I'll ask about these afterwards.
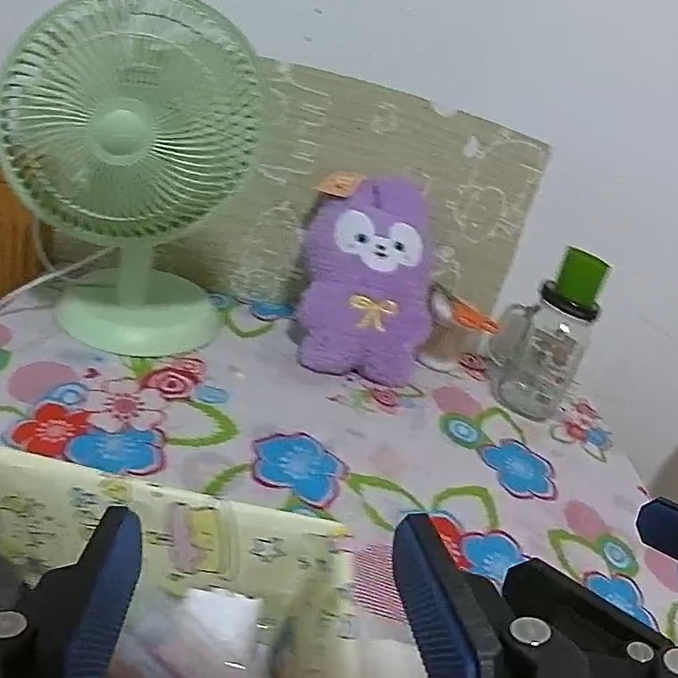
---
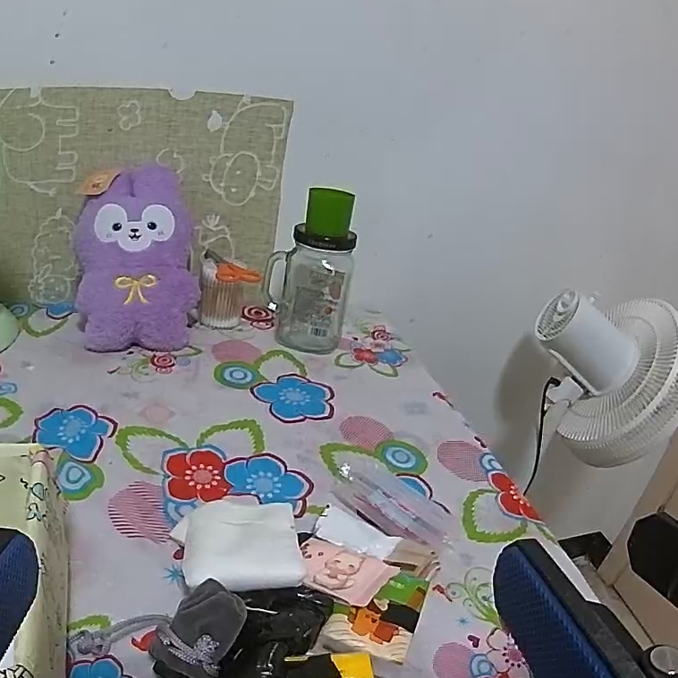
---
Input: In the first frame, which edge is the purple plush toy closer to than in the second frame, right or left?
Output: Right.
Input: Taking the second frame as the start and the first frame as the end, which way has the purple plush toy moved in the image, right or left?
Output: Right.
